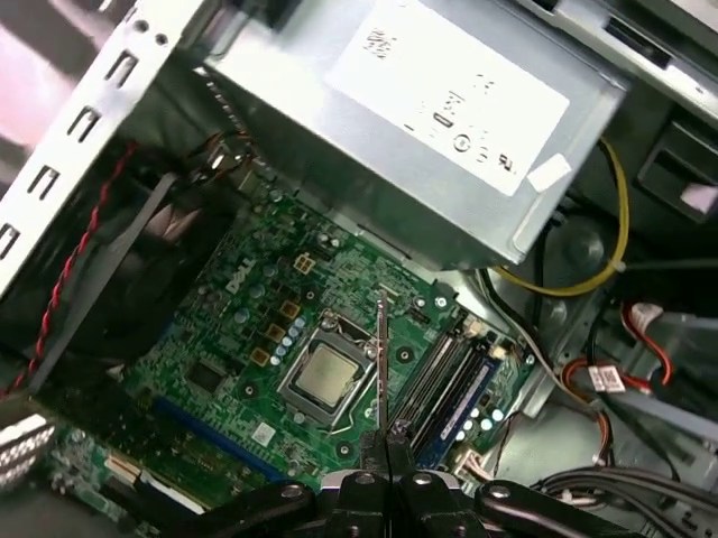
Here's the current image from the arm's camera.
Tell me how far into the scene the ram at pixel (461, 398) sits, measured from the camera. Answer in centimeters.
29.0
how far away is the silver power supply at pixel (414, 101) from the camera in this shot
Answer in centimeters.
16.1
Find the depth of the surface at (669, 161). Answer in centimeters.
16.8
Tell me the distance between the camera and the surface at (683, 513). Answer in centimeters.
31.4
Who's closer to the camera, the surface at (173, 480) or the surface at (671, 120)?
surface at (671, 120)
